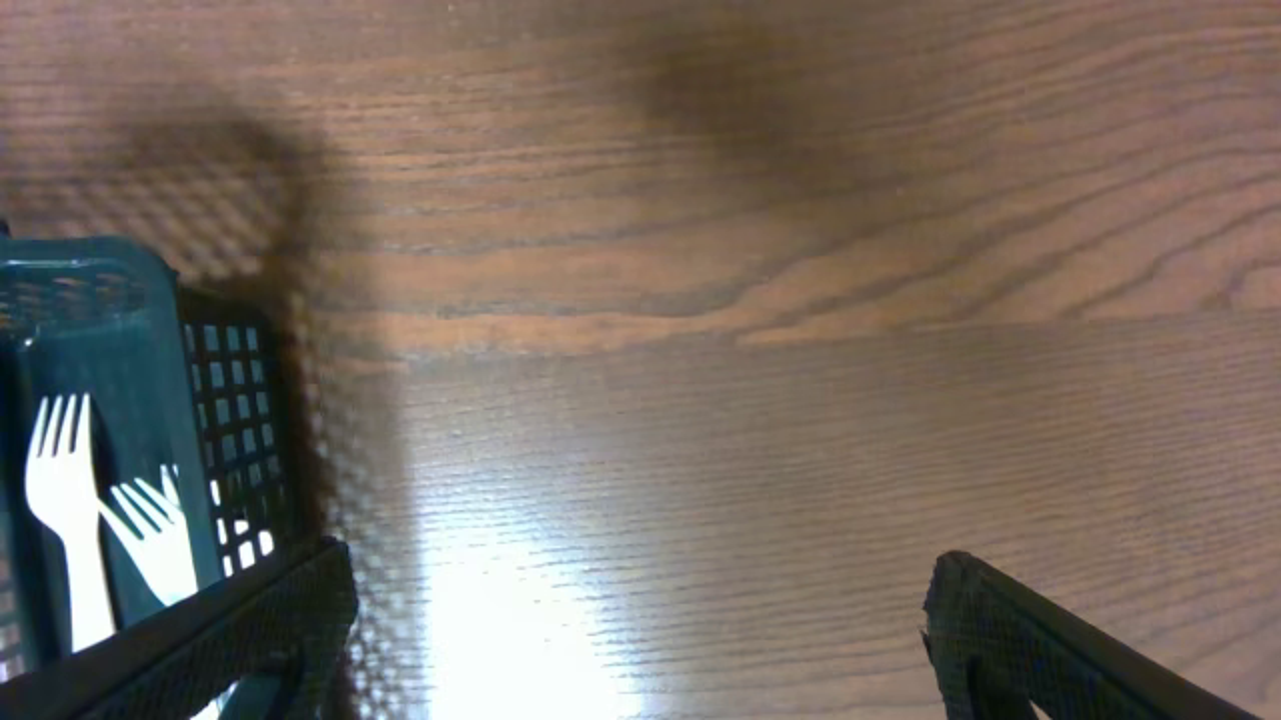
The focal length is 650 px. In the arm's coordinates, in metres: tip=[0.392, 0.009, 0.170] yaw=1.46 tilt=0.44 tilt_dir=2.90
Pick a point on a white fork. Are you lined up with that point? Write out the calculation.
White fork: at (61, 487)
Where the gripper would land: (610, 444)
Gap right in the picture ≈ -0.216 m
Gap up in the picture ≈ -0.015 m
Picture right, in the arm's axes = (cos(yaw), sin(yaw)) = (cos(1.46), sin(1.46)) = (0.111, 0.994)
Picture up, in the arm's axes = (-sin(yaw), cos(yaw)) = (-0.994, 0.111)
Move = gap right × picture right + gap up × picture up = -0.216 × (0.111, 0.994) + (-0.015) × (-0.994, 0.111) = (-0.009, -0.216) m
Goal = tip + move = (0.392, 0.009) + (-0.009, -0.216) = (0.383, -0.207) m
Distance to move = √((-0.009)² + (-0.216)²) = 0.216 m
Lined up (within 0.02 m)? 0.216 ≥ 0.02, so no
